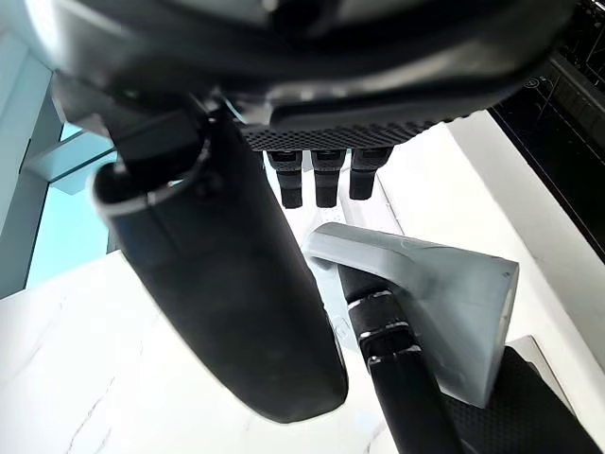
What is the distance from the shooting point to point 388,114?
0.054 metres

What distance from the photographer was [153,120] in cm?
4.9

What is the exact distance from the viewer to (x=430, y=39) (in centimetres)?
4.3

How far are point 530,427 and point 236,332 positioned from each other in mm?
119

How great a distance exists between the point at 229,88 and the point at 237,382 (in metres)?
0.064

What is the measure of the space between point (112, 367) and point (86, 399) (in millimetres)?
101

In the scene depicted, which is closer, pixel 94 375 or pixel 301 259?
pixel 301 259

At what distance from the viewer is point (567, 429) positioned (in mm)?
100

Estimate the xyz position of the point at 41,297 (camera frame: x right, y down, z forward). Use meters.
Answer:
(-0.968, 0.243, 1.019)

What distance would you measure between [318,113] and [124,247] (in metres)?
0.043

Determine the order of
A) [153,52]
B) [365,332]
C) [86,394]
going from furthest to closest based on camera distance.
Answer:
[86,394] > [365,332] > [153,52]

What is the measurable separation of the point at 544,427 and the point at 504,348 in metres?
0.029

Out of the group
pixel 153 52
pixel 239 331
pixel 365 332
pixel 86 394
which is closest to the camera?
pixel 153 52

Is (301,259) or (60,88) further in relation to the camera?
(301,259)

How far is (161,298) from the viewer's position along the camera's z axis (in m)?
0.056

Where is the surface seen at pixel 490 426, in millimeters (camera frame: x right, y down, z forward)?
(70, 76, 110)

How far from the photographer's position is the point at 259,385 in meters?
0.071

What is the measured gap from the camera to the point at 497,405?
11.2cm

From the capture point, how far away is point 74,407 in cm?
71.8

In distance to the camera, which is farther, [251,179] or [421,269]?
[421,269]

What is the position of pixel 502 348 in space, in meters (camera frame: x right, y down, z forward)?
(0.077, 0.047, 0.113)

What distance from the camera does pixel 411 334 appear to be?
0.350ft

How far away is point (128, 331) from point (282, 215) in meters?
0.881
